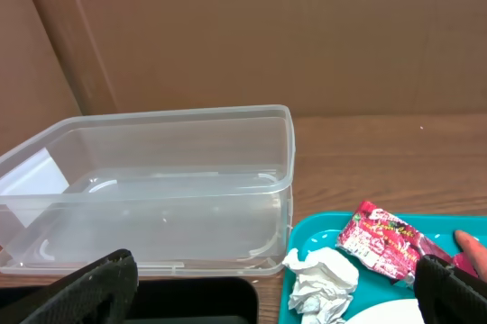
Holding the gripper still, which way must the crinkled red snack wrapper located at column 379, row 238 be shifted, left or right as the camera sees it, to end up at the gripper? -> left
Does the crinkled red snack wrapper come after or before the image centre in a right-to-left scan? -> before
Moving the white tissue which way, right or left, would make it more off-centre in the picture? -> right
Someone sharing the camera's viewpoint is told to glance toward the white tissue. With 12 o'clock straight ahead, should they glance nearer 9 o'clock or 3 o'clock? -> 3 o'clock
